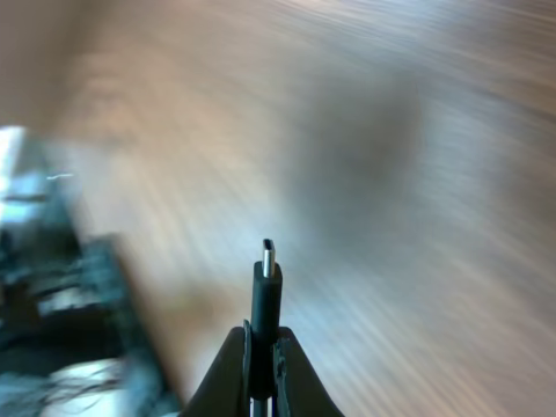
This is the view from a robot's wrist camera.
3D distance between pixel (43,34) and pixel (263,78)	567 millimetres
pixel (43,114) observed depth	606 millimetres
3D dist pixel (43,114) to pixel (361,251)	614 millimetres
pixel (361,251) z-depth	216 millimetres
